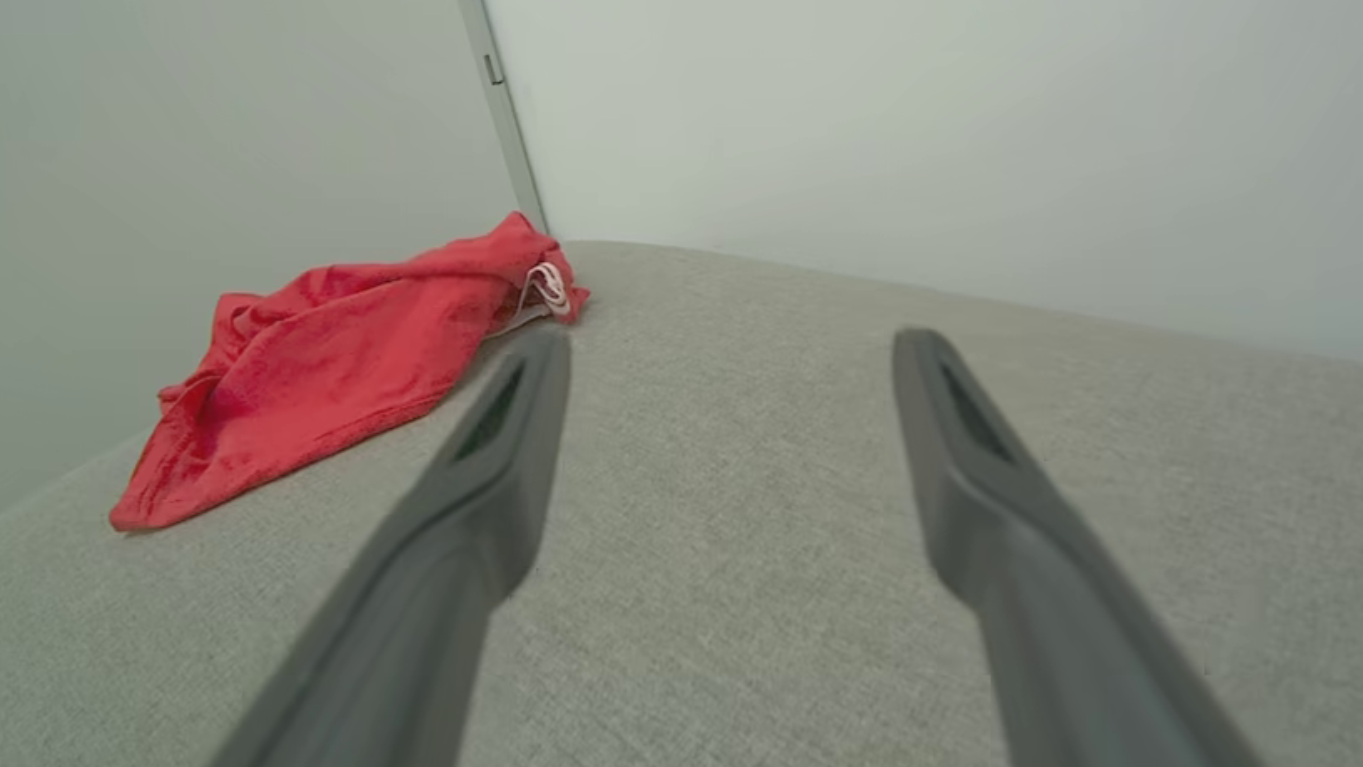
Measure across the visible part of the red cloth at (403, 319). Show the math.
Real span ~ 23.3 cm
Opposite edges: (154, 429), (561, 250)
Apparent span = sqrt((561 - 154)**2 + (429 - 250)**2) = 445 px
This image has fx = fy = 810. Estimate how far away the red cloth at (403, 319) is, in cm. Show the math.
Depth = focal length * real span / apparent span = 810 * 23.3 / 445 = 42.4 cm
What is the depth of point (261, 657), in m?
0.291
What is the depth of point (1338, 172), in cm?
48.1
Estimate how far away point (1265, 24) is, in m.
0.474
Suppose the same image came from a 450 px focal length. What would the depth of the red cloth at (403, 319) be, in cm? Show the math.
Depth = focal length * real span / apparent span = 450 * 23.3 / 445 = 23.6 cm
